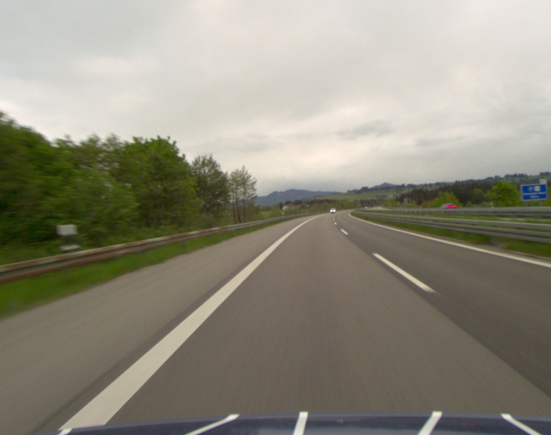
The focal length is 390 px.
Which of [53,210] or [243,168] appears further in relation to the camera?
[243,168]

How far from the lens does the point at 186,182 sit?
32669mm

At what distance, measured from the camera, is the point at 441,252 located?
46.1 ft

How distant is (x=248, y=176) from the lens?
209 feet

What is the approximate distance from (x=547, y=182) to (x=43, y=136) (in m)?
54.5

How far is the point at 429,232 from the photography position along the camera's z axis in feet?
71.6

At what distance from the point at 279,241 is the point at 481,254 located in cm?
1072

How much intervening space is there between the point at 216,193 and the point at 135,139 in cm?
1784

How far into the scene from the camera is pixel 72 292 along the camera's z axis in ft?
28.5

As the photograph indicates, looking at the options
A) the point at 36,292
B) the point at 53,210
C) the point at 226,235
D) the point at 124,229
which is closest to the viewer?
the point at 36,292

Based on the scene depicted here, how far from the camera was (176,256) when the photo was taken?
15.0 m

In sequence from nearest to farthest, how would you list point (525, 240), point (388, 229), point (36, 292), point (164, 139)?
point (36, 292) < point (525, 240) < point (388, 229) < point (164, 139)

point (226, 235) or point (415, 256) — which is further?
point (226, 235)

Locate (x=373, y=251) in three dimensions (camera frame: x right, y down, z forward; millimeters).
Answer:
(3843, 1326, 15137)

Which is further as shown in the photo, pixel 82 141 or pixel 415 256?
pixel 82 141

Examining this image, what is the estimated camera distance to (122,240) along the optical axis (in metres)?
19.9

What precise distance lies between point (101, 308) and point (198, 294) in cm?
179

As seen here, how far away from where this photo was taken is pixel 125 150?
88.5 ft

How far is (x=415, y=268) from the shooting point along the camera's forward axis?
1059 cm

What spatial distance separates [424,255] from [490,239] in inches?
169

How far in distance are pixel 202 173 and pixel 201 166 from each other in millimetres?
1072

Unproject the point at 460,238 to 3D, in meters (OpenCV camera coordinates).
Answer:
(8.34, 0.95, 17.15)

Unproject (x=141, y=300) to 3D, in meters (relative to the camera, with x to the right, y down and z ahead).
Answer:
(-2.57, 1.61, 7.89)
